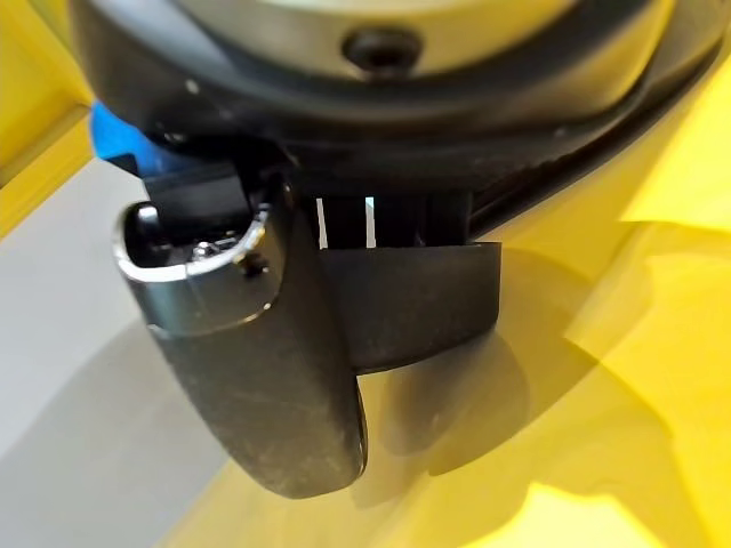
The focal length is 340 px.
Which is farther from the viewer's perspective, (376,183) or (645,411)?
(645,411)

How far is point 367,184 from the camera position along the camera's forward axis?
0.220 ft

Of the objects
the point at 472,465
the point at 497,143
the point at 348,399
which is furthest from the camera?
the point at 472,465

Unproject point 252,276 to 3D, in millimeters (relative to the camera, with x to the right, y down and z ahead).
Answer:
(-18, -1, 54)

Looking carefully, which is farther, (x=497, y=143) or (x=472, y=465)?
(x=472, y=465)

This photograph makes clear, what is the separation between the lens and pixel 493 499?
0.342 feet

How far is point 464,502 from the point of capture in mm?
108

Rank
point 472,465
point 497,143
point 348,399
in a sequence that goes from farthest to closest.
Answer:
point 472,465, point 348,399, point 497,143

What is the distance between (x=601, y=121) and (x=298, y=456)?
0.084m

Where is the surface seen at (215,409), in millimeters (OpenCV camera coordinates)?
(-29, 24, 66)

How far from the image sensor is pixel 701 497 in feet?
0.277

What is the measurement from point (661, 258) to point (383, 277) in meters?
0.102

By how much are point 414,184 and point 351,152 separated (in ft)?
0.063

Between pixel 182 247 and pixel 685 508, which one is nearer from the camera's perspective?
pixel 182 247

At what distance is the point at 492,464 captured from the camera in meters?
0.109

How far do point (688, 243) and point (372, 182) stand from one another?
0.116m

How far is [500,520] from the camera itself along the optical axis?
10.1 cm

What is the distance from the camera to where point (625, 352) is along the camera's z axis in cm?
10.8

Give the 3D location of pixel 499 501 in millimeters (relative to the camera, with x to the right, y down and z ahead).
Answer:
(41, 65, 103)

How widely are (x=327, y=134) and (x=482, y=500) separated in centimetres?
11.2

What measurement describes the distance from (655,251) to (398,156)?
113 mm

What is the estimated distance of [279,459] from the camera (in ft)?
0.248

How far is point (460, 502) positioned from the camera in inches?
4.25
